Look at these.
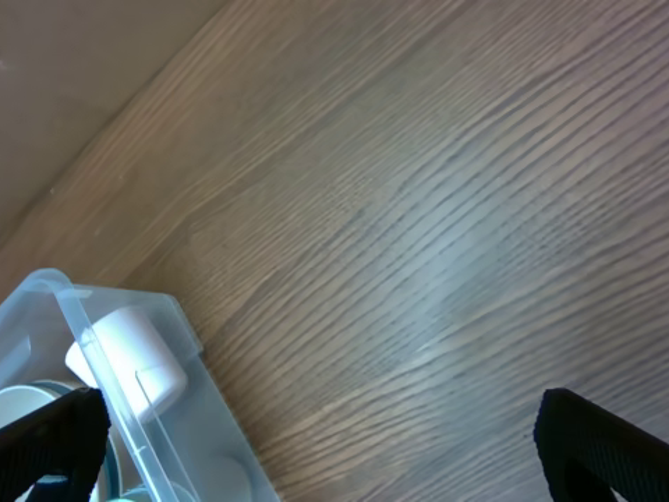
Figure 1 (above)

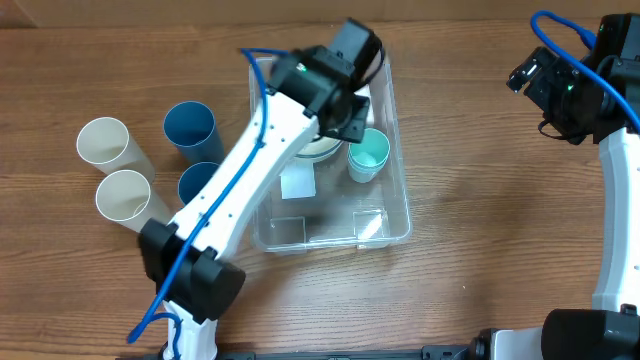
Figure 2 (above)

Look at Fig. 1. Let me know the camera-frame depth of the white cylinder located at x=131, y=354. 14 inches
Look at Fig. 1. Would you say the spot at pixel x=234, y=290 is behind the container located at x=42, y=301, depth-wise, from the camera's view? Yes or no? yes
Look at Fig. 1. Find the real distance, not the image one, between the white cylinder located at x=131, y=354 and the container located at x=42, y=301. 3 inches
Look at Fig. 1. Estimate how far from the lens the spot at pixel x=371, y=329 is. 15 inches
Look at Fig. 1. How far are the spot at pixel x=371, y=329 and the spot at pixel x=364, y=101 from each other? 8 inches
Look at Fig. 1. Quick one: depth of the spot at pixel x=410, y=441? 14 inches
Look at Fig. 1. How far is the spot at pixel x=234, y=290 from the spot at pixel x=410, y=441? 8 inches
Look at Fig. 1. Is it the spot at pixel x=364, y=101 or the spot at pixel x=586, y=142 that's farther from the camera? the spot at pixel x=364, y=101
